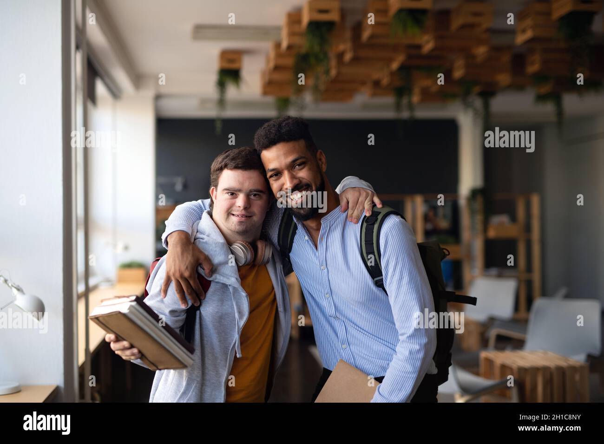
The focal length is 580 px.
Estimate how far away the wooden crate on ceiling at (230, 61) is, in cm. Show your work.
Edge pixels: (218, 59), (242, 59)
Real span ≈ 26.4 cm
Span in the image = 242 - 218 = 24 px
Distance = focal length · real span / span in the image = 580 · 26.4 / 24 = 638.0 cm
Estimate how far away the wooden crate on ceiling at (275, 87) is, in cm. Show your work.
Edge pixels: (261, 85), (293, 89)
Real span ≈ 38.5 cm
Span in the image = √((293 - 261)² + (89 - 85)²) = 32 px
Distance = focal length · real span / span in the image = 580 · 38.5 / 32 = 697.8 cm
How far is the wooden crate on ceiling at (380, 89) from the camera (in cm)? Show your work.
Edge pixels: (363, 89), (393, 88)
Real span ≈ 35.4 cm
Span in the image = √((393 - 363)² + (89 - 88)²) = 30 px
Distance = focal length · real span / span in the image = 580 · 35.4 / 30 = 684.4 cm
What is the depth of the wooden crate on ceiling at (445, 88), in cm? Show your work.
Edge pixels: (430, 89), (459, 89)
Real span ≈ 35.1 cm
Span in the image = 459 - 430 = 29 px
Distance = focal length · real span / span in the image = 580 · 35.1 / 29 = 702.0 cm
